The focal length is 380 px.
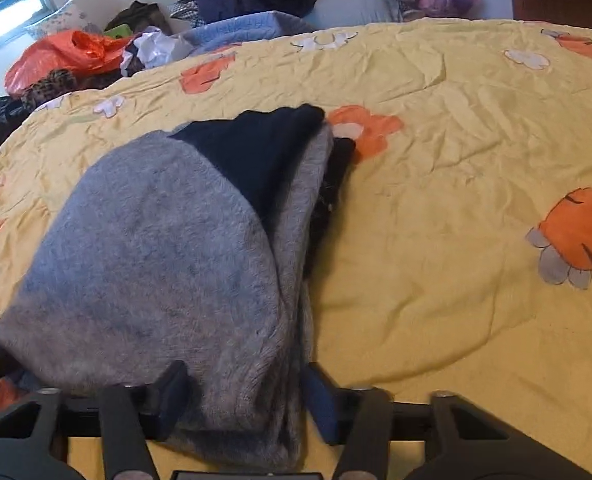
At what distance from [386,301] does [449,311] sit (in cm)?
3.2

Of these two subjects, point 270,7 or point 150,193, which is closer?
point 150,193

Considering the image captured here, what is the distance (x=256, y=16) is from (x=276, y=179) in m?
0.768

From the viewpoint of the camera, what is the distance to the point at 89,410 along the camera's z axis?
7.3cm

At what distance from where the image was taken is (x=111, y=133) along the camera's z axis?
0.468 meters

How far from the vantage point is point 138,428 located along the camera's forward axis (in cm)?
6.5

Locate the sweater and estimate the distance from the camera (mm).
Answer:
(159, 255), 204 mm

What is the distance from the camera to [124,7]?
2359mm

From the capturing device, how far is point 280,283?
173 mm

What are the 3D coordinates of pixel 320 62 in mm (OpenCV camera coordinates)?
(37, -227, 451)

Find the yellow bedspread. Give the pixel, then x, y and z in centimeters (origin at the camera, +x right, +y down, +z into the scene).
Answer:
[457, 193], at (10.4, -3.1, 22.8)

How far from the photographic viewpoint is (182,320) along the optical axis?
17.3 cm

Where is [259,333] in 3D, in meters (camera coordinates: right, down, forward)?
(-0.015, 0.037, 0.150)

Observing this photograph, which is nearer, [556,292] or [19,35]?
[556,292]

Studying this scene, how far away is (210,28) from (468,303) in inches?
36.45

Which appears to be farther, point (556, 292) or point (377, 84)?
point (377, 84)

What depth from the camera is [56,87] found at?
761mm

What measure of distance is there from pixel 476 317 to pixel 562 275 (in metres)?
0.057

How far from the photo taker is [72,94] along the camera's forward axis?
0.705 meters
